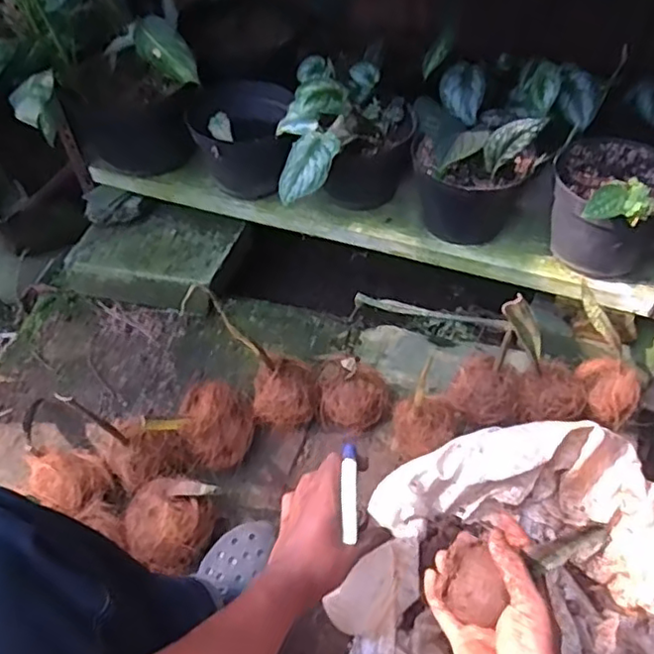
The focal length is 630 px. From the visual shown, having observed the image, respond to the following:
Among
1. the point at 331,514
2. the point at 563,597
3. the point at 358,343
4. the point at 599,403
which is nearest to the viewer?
the point at 331,514

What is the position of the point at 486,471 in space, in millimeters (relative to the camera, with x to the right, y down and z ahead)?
(205, 186, 804)

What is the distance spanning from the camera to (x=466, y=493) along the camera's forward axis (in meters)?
0.81

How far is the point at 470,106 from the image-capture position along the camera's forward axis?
925 mm

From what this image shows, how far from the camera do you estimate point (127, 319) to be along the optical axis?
108.7cm

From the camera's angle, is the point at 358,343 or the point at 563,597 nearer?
the point at 563,597

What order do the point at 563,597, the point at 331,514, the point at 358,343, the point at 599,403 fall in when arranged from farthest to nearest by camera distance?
the point at 358,343 > the point at 599,403 > the point at 563,597 > the point at 331,514

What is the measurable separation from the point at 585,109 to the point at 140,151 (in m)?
0.70

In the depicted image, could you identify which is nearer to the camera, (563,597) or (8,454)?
(563,597)

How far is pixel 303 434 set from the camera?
0.92 m

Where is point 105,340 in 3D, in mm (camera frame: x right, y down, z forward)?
(-374, 23, 1067)

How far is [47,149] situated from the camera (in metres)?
1.21

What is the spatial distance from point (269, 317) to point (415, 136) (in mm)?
387

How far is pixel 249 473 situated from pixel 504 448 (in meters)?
0.35

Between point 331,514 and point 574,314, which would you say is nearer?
point 331,514

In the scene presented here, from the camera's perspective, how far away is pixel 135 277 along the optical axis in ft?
3.44

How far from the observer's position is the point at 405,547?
77.7 cm

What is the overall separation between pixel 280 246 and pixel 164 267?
23.3cm

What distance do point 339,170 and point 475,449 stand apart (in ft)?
1.64

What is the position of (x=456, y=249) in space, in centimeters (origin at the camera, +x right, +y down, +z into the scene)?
(19.7, -11.8, 95.5)

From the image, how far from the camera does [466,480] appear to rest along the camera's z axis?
812 mm

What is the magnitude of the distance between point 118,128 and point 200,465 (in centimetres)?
58.2

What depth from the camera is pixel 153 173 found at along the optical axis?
3.583 ft
